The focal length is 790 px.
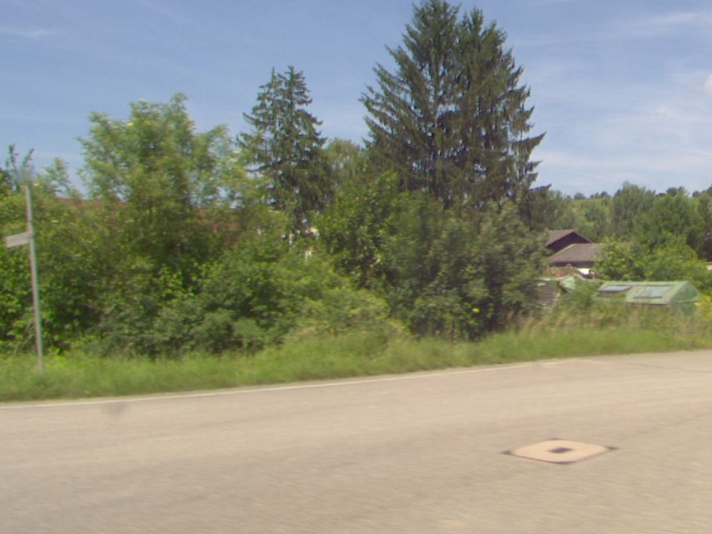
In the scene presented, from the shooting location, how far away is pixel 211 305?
17.0 meters

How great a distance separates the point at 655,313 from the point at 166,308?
12.5 metres

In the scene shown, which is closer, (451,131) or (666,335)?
(666,335)

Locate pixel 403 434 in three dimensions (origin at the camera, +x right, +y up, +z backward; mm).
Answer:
(488, -1631, -8056)

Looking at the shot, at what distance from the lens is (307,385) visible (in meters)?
12.4

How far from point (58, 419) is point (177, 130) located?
9933 millimetres

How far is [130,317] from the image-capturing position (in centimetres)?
1719

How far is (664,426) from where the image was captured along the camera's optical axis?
792 cm

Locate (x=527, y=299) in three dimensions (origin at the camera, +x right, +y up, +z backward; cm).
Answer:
(369, -67, -1670)

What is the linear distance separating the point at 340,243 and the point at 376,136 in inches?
1575

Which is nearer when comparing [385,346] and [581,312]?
[385,346]

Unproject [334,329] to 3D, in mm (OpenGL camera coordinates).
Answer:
(-363, -1139, -15299)

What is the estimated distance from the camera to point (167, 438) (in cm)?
832

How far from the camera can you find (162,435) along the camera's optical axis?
8.61 m

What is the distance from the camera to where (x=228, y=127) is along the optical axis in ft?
59.6

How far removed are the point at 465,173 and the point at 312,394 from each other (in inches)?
1839

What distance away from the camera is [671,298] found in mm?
21613

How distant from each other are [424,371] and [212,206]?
663 centimetres

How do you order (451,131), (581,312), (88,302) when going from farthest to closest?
1. (451,131)
2. (88,302)
3. (581,312)

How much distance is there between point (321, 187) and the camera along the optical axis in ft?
263

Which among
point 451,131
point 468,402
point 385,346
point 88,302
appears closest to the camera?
point 468,402

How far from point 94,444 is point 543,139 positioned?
198 feet

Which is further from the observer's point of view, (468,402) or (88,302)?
(88,302)
